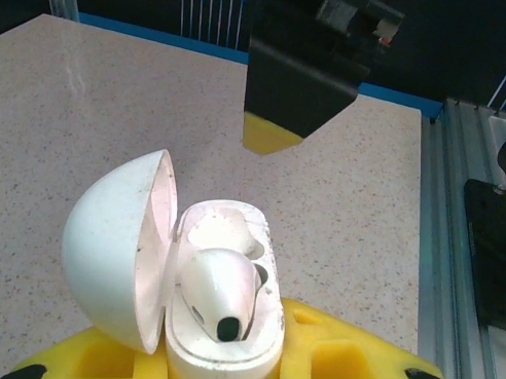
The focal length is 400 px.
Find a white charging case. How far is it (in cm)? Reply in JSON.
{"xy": [222, 353], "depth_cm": 6.0}
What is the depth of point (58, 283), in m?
0.347
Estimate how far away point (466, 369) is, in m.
0.319
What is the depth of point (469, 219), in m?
0.438
